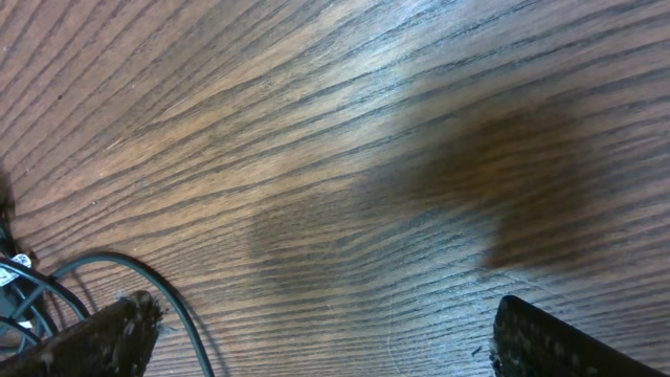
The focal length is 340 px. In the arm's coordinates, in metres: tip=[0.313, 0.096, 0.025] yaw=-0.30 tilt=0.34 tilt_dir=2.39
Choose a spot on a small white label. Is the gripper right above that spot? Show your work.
Small white label: at (19, 258)
Spot straight below the gripper: (360, 256)
Error right in the picture: about -0.208 m
Error up in the picture: about -0.038 m
Picture right, in the arm's axes = (cos(yaw), sin(yaw)) = (cos(-0.30), sin(-0.30)) = (0.955, -0.296)
Picture up, in the arm's axes = (-sin(yaw), cos(yaw)) = (0.296, 0.955)
Move = error right * picture right + error up * picture up = -0.208 * (0.955, -0.296) + (-0.038) * (0.296, 0.955) = (-0.210, 0.025) m
Goal = tip + move = (0.313, 0.096) + (-0.210, 0.025) = (0.103, 0.121) m
Distance to move = sqrt((-0.210)^2 + 0.025^2) = 0.211 m
Lined up (within 0.02 m)? 0.211 >= 0.02, so no
